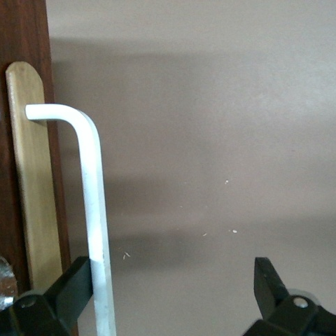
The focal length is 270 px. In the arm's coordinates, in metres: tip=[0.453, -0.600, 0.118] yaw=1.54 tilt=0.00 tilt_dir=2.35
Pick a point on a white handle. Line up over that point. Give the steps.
White handle: at (95, 211)
Going straight down, the gripper lands at: (182, 218)
Gap right in the image ~ -0.037 m
Gap up in the image ~ 0.045 m
Image right, in the arm's axes = (cos(yaw), sin(yaw)) = (cos(1.54), sin(1.54)) = (0.031, 1.000)
Image up, in the arm's axes = (-sin(yaw), cos(yaw)) = (-1.000, 0.031)
Move = gap right * image right + gap up * image up = -0.037 * (0.031, 1.000) + 0.045 * (-1.000, 0.031) = (-0.046, -0.036) m
Target = tip + move = (0.453, -0.600) + (-0.046, -0.036) = (0.407, -0.636) m
Distance to move = sqrt((-0.046)**2 + (-0.036)**2) = 0.058 m
Lined up before moving (within 0.02 m)? 0.058 >= 0.02, so no
